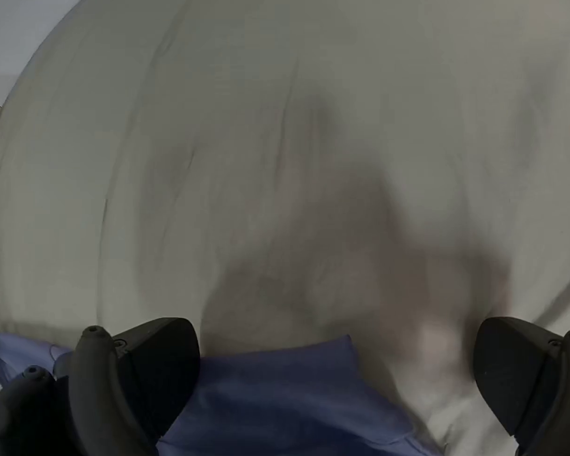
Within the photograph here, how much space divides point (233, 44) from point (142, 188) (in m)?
0.084

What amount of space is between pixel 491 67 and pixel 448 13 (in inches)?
1.38

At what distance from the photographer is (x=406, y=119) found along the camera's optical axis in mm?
87

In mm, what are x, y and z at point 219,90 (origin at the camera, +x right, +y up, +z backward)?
(-33, 63, -112)

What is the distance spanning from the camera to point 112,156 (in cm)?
12.6

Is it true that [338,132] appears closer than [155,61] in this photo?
Yes

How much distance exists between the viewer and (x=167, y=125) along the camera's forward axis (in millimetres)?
119

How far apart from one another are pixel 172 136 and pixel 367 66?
0.310 feet

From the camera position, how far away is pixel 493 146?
0.075m

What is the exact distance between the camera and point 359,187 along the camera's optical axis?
0.302ft

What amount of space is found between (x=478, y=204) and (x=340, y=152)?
0.055m

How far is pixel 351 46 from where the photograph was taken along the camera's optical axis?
0.308 ft

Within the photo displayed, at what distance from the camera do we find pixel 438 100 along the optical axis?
0.270ft

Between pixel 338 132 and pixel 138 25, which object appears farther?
pixel 138 25

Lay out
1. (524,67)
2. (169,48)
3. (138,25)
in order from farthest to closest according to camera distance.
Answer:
(138,25), (169,48), (524,67)

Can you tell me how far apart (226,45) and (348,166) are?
0.091 metres

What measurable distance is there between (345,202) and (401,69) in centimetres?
6.1

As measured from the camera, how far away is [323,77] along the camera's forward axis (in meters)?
0.097

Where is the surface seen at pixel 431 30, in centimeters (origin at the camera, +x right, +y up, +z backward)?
(6.2, 8.8, -8.2)

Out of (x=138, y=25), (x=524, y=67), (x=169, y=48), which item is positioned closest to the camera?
(x=524, y=67)

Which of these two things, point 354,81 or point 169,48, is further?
point 169,48

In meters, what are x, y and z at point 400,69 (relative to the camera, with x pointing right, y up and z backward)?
(0.045, 0.065, -0.088)

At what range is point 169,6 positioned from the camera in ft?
0.460
